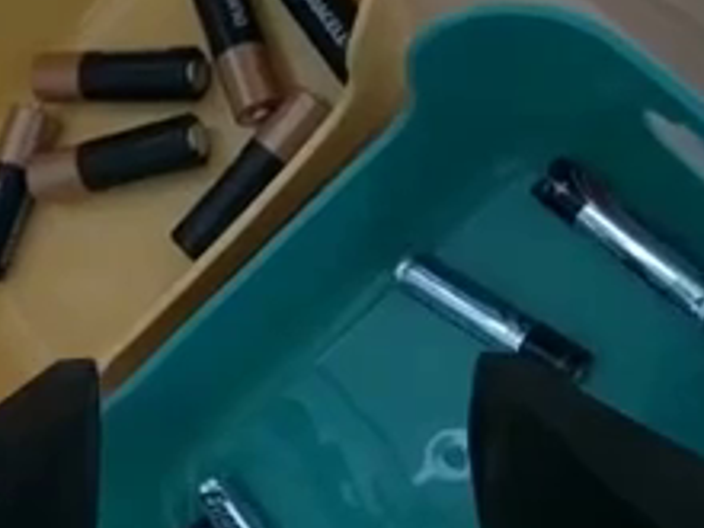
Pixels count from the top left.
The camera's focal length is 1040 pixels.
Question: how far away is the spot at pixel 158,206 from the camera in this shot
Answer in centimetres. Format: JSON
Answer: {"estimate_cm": 26.4}

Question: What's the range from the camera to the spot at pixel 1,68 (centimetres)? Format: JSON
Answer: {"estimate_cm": 27.1}

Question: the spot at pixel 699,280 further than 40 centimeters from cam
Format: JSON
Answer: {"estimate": false}

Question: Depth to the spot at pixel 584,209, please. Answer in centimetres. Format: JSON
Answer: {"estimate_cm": 22.4}

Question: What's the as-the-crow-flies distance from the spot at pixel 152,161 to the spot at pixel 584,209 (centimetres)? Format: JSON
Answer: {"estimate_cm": 10.3}

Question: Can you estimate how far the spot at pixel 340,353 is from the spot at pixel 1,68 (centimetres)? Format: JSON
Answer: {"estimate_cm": 12.0}

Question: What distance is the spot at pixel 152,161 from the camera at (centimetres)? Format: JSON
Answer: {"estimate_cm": 25.7}

